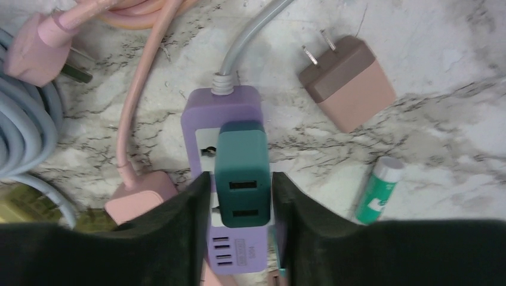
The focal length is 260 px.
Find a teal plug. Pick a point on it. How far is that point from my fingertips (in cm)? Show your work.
Where the fingertips would meet: at (243, 176), depth ~ 14.9 cm
Teal plug: at (241, 168), depth ~ 11.9 cm
Forward = object depth - fingertip depth = 11.9 - 14.9 = -3.0 cm
Right of the fingertips ~ 0.1 cm
Down from the fingertips ~ -0.7 cm
Straight-line distance = sqrt(forward**2 + right**2 + down**2) = sqrt((-3.0)**2 + 0.1**2 + (-0.7)**2) = 3.1 cm
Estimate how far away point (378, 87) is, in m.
0.150
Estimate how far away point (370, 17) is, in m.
0.155
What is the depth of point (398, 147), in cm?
20.4
